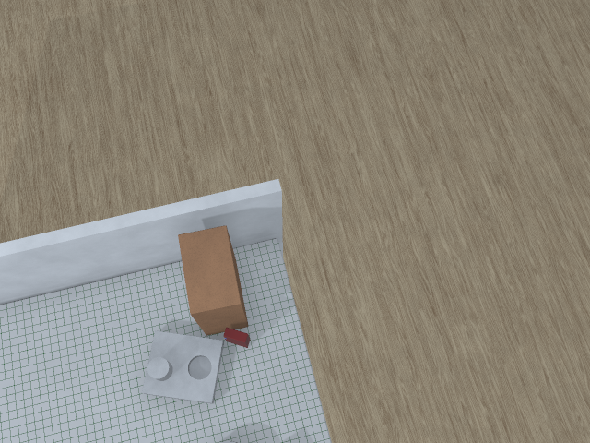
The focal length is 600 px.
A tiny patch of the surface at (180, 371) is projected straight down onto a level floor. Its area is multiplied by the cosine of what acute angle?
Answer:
0°
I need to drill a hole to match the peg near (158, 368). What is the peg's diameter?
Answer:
3.3 cm
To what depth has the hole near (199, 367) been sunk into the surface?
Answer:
1.4 cm
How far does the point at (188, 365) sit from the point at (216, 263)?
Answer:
21.5 cm
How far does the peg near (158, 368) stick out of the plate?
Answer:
3.5 cm
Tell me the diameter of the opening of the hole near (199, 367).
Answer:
3.8 cm
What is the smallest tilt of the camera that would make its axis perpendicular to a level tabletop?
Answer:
20°
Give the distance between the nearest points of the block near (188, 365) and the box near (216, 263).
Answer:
0.6 cm
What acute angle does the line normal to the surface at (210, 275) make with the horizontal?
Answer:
90°
